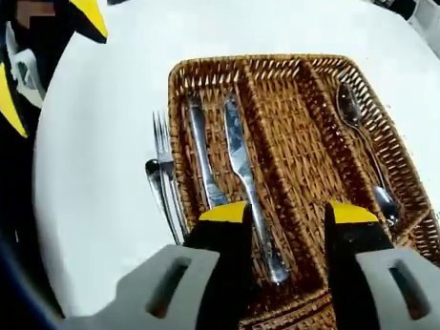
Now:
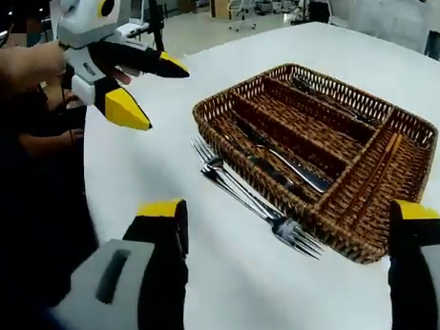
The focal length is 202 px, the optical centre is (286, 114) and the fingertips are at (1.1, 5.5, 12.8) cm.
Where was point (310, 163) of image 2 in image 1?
[284, 238]
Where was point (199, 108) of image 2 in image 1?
[185, 69]
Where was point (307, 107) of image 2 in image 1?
[332, 139]
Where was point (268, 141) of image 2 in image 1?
[252, 169]
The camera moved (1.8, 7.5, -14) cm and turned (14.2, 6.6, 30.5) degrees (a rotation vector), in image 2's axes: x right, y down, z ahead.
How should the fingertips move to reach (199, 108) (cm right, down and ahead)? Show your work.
Same point in image 1: (185, 69)
Lens distortion: large, but it has little effect on this depth
Without the rotation = (185, 69) rotated by (-14.2, -6.6, -30.5) degrees = (157, 184)
Shift in y = 184 - 108 = 76 px
Pixels from centre = 184 - 114 = 70 px
Depth = (focal length * move down - pixels from centre * move ahead) / shift = (202 * 7.5 - 70 * (-14)) / 76 = (1515 - (-980)) / 76 = 2495 / 76 = 32.8 cm
Right of the camera ~ -15.0 cm
Down from the camera ~ -1.1 cm
Offset = (right, down, depth) - fingertips = (-15.0, -1.1, 32.8) - (1.1, 5.5, 12.8) = (-16.1, -6.6, 20.0) cm
Between the fingers? no
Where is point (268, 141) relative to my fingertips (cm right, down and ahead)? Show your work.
Same point in image 1: (252, 169)
Lens distortion: small
Without the rotation = (252, 169) rotated by (-14.2, -6.6, -30.5) degrees = (275, 245)
Shift in y = 245 - 141 = 104 px
Pixels from centre = 245 - 114 = 131 px
Depth = (focal length * move down - pixels from centre * move ahead) / shift = (202 * 7.5 - 131 * (-14)) / 104 = (1515 - (-1834)) / 104 = 3349 / 104 = 32.2 cm
Right of the camera = (x - centre x) * depth / focal length = (268 - 286) * 32.2 / 202 = -2.9 cm
Down from the camera = (y - centre y) * depth / focal length = (141 - 114) * 32.2 / 202 = 4.3 cm
Offset = (right, down, depth) - fingertips = (-2.9, 4.3, 32.2) - (1.1, 5.5, 12.8) = (-4.0, -1.2, 19.4) cm
Between the fingers? no
